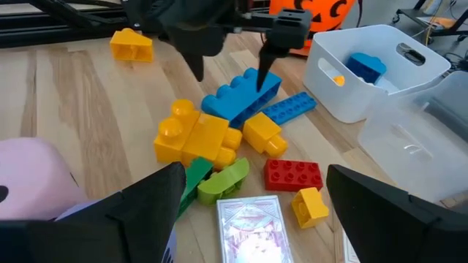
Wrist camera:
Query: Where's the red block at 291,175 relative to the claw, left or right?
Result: right
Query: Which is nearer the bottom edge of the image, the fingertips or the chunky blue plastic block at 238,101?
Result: the fingertips
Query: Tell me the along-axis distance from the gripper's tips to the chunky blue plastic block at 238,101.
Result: approximately 224 millimeters
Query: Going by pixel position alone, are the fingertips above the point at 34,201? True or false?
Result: true
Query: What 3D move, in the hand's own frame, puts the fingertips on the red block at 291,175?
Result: right 55 millimeters; down 87 millimeters; forward 145 millimeters
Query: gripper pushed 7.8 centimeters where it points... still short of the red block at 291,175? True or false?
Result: true
